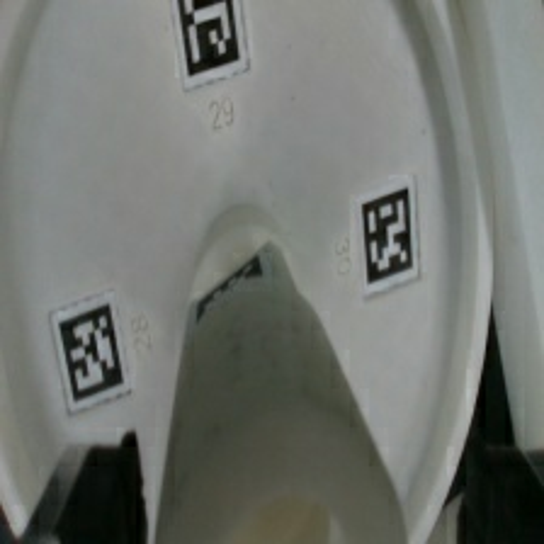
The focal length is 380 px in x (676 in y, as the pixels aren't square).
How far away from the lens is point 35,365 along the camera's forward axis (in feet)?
0.494

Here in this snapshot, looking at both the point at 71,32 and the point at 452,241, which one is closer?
the point at 71,32

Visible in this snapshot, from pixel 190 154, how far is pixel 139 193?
0.021m

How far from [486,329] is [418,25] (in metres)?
0.075

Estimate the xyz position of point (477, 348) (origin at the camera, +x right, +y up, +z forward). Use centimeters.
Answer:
(8.4, -1.9, 16.1)

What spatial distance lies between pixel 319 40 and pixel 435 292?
7.9 cm

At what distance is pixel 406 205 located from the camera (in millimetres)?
160

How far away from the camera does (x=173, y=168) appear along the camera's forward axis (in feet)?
0.484

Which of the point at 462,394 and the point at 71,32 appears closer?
the point at 71,32

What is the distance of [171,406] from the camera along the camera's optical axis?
0.524 ft

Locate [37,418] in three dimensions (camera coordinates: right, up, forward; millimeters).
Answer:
(-94, -34, 153)

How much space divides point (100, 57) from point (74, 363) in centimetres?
6.8

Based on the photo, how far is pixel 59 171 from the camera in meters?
0.143

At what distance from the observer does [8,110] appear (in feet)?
0.443

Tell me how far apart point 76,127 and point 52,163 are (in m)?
0.012

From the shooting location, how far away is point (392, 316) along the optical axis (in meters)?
0.167

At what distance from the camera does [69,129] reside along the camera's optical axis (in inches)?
5.56

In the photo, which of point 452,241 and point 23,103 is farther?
point 452,241

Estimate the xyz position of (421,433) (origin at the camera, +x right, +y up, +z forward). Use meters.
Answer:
(0.066, -0.042, 0.174)

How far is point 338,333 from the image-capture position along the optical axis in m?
0.165

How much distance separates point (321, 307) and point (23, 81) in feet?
0.399
